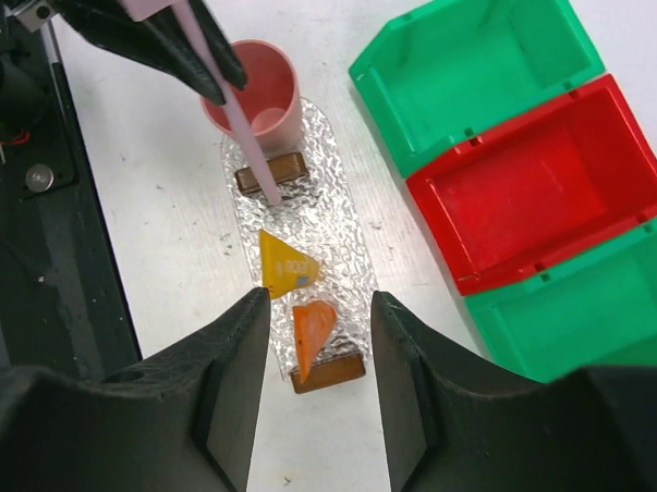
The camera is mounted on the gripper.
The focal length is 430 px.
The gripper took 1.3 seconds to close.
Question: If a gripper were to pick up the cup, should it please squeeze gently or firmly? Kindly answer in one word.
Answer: Gently

Question: Quick check: how far is the spot seen at x=238, y=120 from the spot seen at x=283, y=271 (mm)?
Answer: I get 118 millimetres.

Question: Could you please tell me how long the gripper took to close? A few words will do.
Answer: 1.3 seconds

Question: Compute the depth of the spot seen at x=238, y=120 in camera coordinates. [mm]
Answer: I'd estimate 207 millimetres.

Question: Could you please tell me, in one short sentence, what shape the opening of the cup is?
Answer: The opening of the cup is round.

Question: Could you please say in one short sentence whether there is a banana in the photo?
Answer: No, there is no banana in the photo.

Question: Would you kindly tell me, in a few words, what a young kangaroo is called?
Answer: A joey

Question: The spot at x=208, y=347 is it farther from camera than the spot at x=451, y=27? (Y/N)
Answer: N

Question: Can you tell if the spot seen at x=283, y=271 is closer to the camera than the spot at x=198, y=77? (Y/N)
Answer: N

